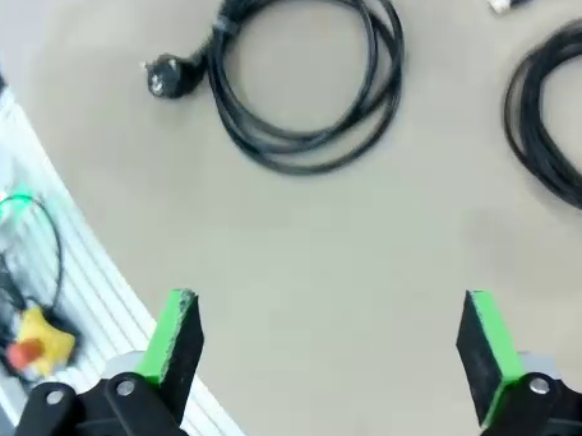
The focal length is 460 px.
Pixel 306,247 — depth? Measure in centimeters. 34.5 centimeters.
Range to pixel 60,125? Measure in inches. 17.6 inches.
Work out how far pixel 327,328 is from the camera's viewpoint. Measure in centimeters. 33.8 centimeters.
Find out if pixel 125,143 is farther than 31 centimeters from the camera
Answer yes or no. Yes.
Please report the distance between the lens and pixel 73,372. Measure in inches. 24.9 inches.
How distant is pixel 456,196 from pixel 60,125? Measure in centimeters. 39.6 centimeters.
